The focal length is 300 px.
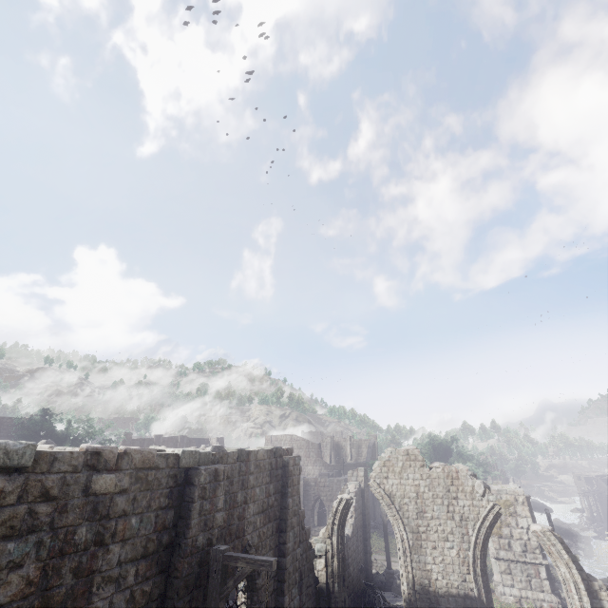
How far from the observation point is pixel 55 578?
4984 mm

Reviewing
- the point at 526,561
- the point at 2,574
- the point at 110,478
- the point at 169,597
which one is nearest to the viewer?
the point at 2,574

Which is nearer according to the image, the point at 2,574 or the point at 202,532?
the point at 2,574

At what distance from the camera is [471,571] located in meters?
12.1

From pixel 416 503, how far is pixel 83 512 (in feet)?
44.3

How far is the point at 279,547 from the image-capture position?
1122 cm

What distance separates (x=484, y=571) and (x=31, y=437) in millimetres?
40542

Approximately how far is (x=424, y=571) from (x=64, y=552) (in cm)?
1390

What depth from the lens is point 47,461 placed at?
16.8 ft

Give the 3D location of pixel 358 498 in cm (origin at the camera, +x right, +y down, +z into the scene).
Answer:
(400, 1423, 2227)

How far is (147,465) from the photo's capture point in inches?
266

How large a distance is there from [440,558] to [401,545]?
1571 millimetres

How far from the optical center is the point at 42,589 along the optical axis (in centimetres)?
481

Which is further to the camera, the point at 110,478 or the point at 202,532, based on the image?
the point at 202,532

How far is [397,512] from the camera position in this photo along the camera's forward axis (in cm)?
1384

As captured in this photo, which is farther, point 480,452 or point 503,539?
point 480,452

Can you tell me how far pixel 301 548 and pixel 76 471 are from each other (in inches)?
443

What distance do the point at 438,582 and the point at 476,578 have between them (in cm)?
151

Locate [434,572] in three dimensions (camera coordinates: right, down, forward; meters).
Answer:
(5.46, 11.21, 12.70)

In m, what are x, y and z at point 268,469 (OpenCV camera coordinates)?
(-1.34, 6.22, 11.40)

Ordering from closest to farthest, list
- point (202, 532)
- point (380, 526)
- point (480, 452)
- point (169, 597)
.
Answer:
1. point (169, 597)
2. point (202, 532)
3. point (380, 526)
4. point (480, 452)

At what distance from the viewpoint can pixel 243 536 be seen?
9.52 metres

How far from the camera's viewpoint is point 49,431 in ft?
107
